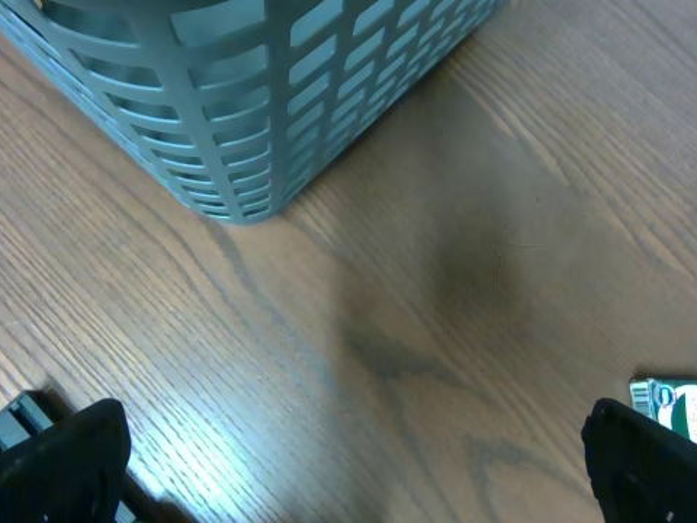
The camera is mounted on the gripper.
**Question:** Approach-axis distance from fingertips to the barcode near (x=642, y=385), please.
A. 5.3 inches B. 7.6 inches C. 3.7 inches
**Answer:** B

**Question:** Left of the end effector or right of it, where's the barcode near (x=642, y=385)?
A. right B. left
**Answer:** A

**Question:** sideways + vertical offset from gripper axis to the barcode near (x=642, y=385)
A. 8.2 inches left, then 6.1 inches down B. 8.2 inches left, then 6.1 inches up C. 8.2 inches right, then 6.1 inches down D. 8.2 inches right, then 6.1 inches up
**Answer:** C

